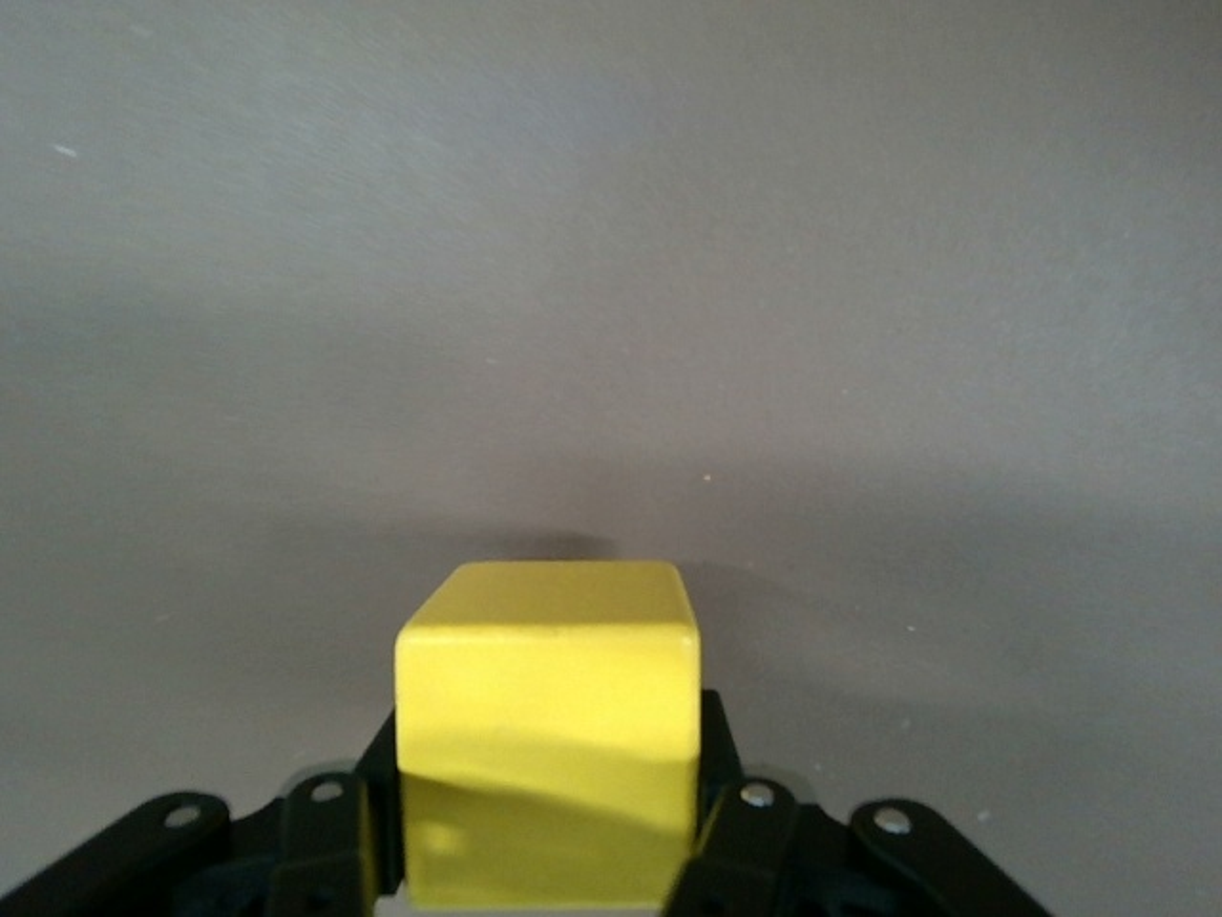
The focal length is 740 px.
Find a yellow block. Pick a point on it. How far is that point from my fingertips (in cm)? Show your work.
Where the fingertips would meet: at (567, 730), depth ≈ 16.4 cm
Yellow block: at (548, 673), depth ≈ 12.4 cm
Forward = object depth - fingertip depth = 12.4 - 16.4 = -4.0 cm
Right of the fingertips ≈ 0.0 cm
Down from the fingertips ≈ -2.4 cm
Distance = √(forward² + right² + down²) = √((-4.0)² + 0.0² + (-2.4)²) = 4.7 cm
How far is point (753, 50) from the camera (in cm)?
17.0
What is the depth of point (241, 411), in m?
0.188
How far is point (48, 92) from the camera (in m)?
0.177
